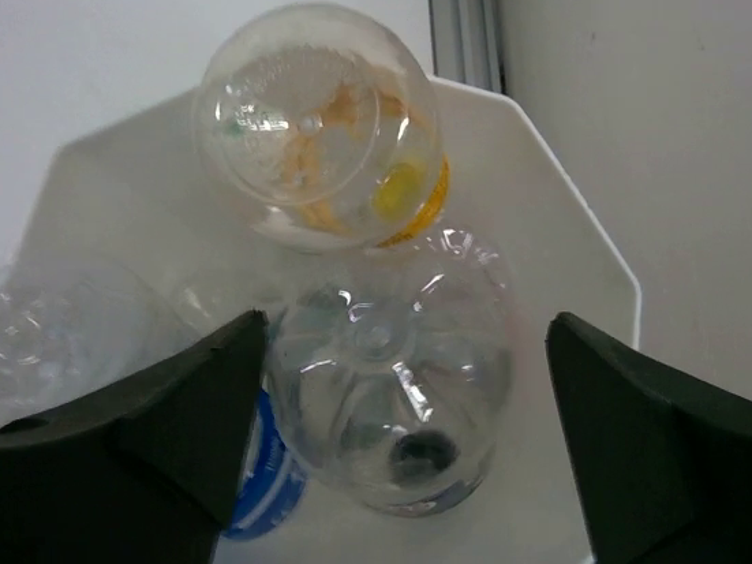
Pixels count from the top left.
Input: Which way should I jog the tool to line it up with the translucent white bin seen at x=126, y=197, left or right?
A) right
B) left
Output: B)
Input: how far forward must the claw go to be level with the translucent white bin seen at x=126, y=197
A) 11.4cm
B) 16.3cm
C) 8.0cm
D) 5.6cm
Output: D)
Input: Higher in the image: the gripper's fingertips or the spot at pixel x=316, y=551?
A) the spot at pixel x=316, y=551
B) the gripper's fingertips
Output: B)
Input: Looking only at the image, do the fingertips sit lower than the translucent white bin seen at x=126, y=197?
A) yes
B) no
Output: A)
